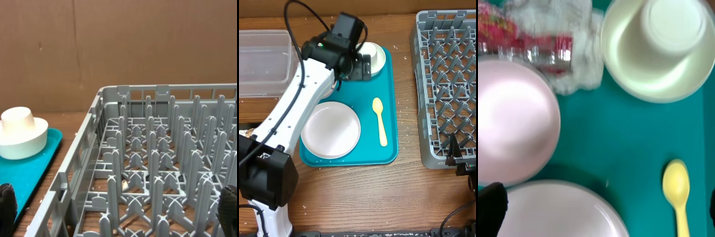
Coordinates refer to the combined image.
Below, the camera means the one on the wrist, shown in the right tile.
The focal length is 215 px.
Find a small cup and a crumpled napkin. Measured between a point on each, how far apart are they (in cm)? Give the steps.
Small cup: at (671, 26), depth ≈ 17.2 cm
Crumpled napkin: at (576, 59), depth ≈ 20.1 cm
Gap in the image plane ≈ 8.3 cm
Depth gap = 20.1 - 17.2 = 2.9 cm
Total distance = sqrt(gap in the image plane^2 + depth gap^2) = sqrt(8.3^2 + 2.9^2) = 8.8 cm
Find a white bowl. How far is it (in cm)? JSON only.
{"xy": [625, 72], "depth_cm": 20.6}
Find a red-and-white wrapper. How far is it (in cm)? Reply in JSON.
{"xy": [484, 29], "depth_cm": 20.8}
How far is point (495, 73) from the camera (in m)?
0.211
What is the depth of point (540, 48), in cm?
20.4
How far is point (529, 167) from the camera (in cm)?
21.6
